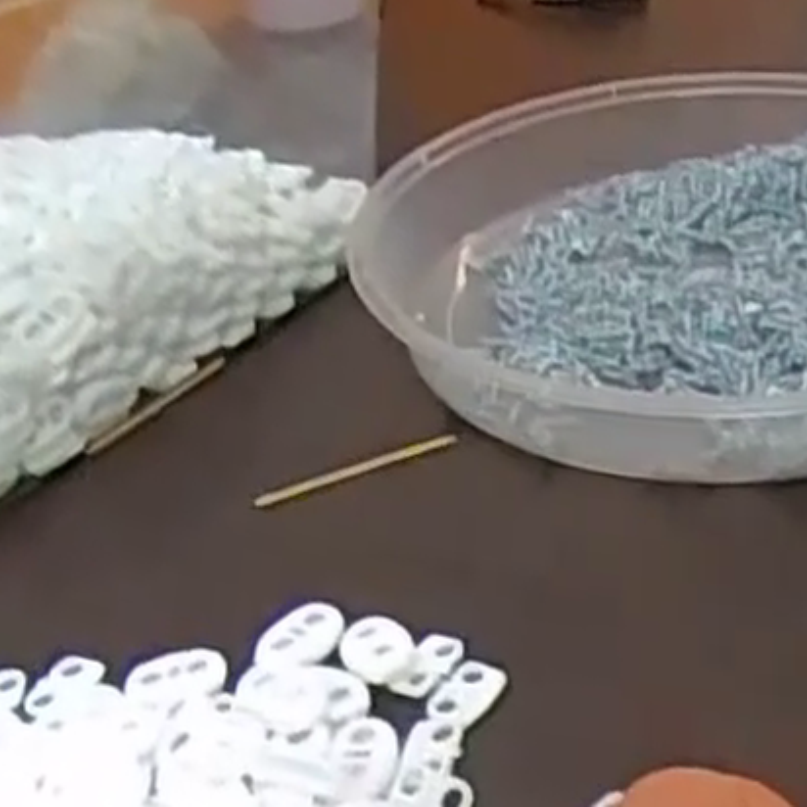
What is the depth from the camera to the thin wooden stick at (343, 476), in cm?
41.9
